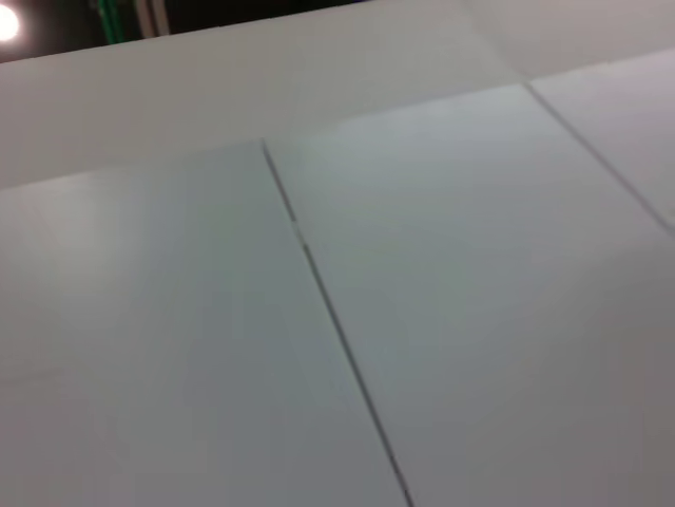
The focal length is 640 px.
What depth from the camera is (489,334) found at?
60.5 cm

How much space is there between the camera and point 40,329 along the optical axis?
606 mm

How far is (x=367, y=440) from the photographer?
531 millimetres

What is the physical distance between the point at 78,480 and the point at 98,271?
0.222 metres

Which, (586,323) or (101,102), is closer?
(586,323)

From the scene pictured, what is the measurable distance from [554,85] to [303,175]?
1.281 feet

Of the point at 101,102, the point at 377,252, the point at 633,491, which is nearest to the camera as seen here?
the point at 633,491

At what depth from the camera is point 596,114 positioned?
0.845 m

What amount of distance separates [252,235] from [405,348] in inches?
8.44

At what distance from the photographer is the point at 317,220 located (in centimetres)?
70.9

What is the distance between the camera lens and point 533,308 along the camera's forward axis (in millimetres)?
626

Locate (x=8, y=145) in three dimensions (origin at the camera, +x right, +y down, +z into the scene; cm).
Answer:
(-41.4, -13.5, 79.7)

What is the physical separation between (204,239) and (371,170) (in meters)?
0.218

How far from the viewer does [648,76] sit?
908mm

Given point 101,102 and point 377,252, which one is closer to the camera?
point 377,252

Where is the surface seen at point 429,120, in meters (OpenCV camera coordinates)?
(0.111, -0.175, 0.835)

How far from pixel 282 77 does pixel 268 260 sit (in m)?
0.349

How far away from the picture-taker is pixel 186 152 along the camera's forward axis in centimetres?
78.9

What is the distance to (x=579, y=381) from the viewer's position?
57.2 centimetres

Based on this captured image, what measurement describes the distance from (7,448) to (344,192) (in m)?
0.418

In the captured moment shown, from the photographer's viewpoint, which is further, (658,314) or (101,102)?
(101,102)

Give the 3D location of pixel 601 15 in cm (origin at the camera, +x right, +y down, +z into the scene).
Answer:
(40.9, -38.1, 102.6)

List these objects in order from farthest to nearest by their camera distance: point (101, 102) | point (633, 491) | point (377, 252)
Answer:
point (101, 102) > point (377, 252) > point (633, 491)
